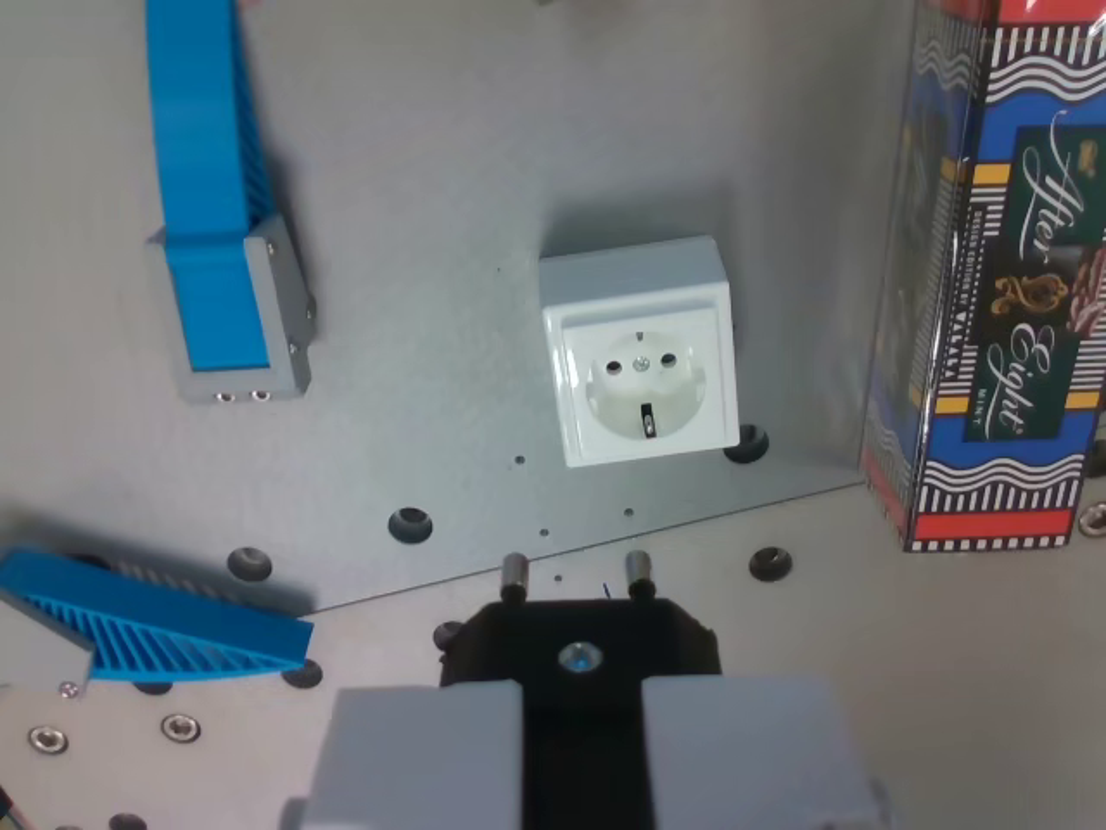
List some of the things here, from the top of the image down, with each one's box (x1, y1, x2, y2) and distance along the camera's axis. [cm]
1. blue plastic ribbed finger: [147, 0, 275, 372]; 33.3 cm
2. white power socket: [539, 237, 740, 467]; 34.1 cm
3. blue plastic ribbed finger: [0, 548, 313, 683]; 40.9 cm

